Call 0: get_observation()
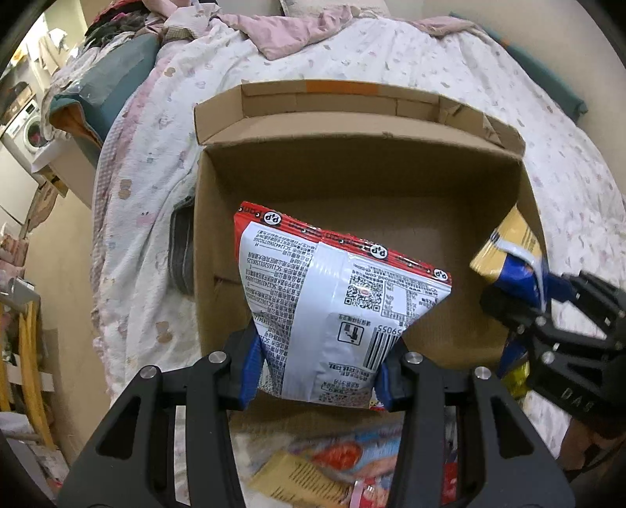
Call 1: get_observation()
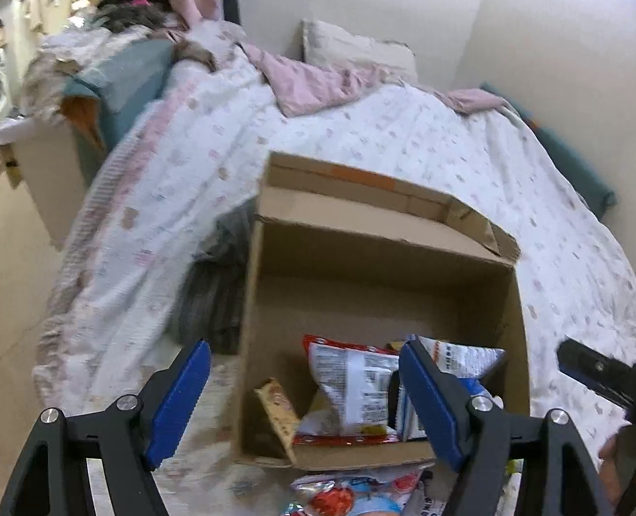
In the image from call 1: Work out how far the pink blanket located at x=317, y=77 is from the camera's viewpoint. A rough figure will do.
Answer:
762 mm.
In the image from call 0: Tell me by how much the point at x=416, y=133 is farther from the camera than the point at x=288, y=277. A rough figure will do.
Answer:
68 mm.
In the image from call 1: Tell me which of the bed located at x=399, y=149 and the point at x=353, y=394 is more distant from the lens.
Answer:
The bed located at x=399, y=149.
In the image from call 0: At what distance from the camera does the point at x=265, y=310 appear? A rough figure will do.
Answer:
91 mm.
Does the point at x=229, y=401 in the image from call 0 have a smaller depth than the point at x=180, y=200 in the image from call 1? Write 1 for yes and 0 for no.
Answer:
1
